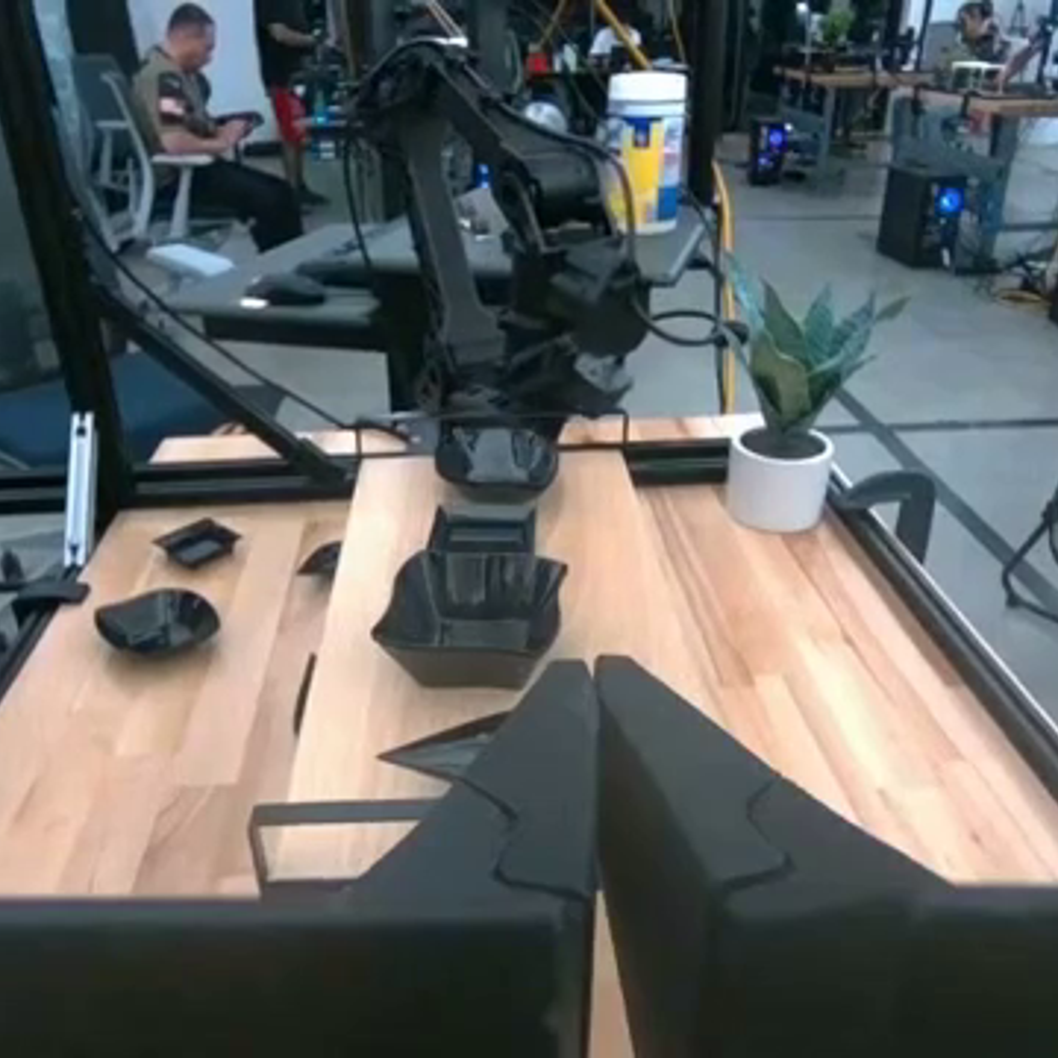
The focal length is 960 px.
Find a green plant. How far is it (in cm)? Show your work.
Pixel: (800, 357)
Edges: (775, 452), (811, 301)
Size in the image = √((811 - 775)² + (452 - 301)²) = 155 px
Actual size ≈ 14.4 cm
Depth = focal length · actual size / size in the image = 960 · 14.4 / 155 = 89.2 cm
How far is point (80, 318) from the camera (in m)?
0.875
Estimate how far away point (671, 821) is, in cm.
7.1
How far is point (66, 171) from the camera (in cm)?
81.5
